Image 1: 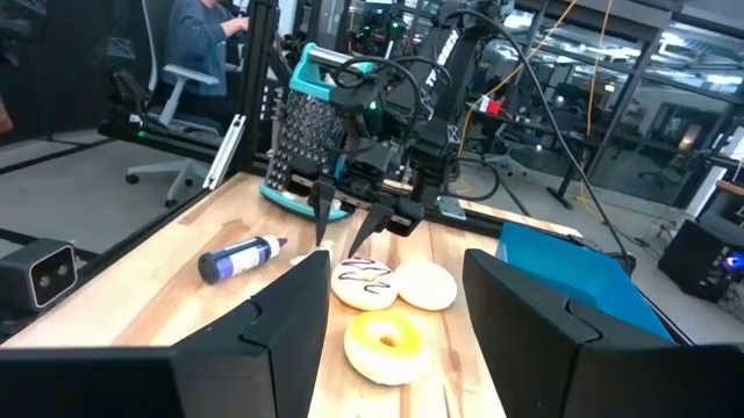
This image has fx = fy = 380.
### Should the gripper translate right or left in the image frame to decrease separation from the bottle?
left

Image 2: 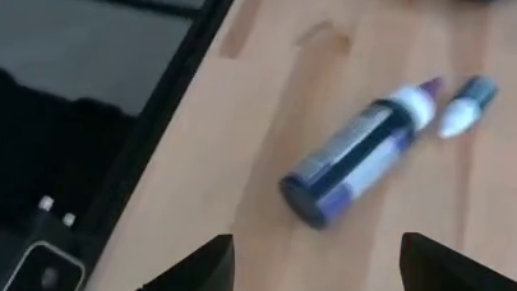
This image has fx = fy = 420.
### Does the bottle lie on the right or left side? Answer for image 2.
right

